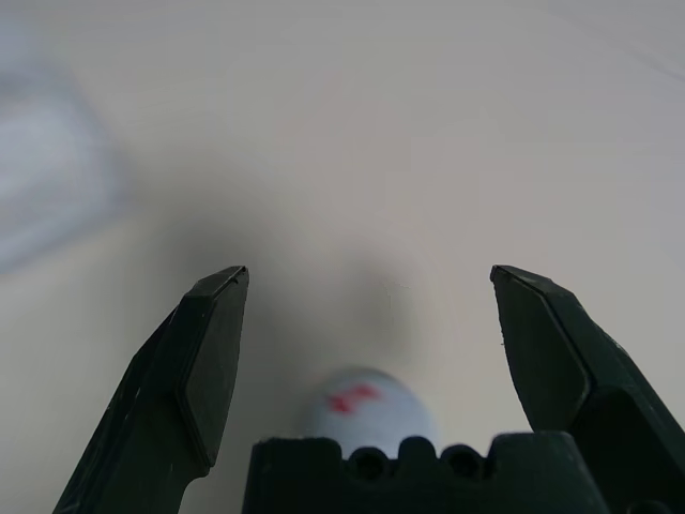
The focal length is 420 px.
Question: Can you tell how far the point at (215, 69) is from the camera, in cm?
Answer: 24.7 cm

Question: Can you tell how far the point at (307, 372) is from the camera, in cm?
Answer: 16.6 cm

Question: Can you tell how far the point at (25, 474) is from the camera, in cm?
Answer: 13.6 cm

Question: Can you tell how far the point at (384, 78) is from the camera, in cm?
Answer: 26.2 cm

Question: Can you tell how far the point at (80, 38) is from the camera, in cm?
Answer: 24.5 cm

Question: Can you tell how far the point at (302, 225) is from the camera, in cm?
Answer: 20.0 cm

